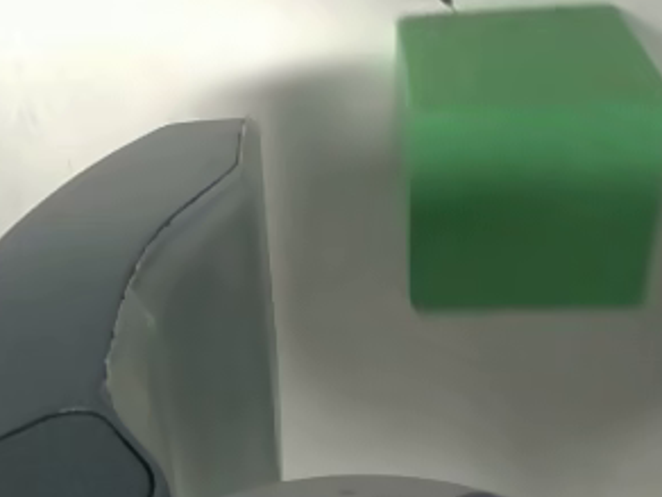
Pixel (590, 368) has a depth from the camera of 8.4 in.
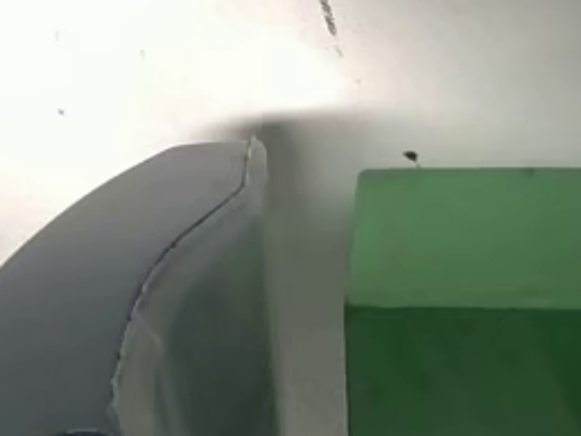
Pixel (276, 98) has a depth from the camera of 5.9 in.
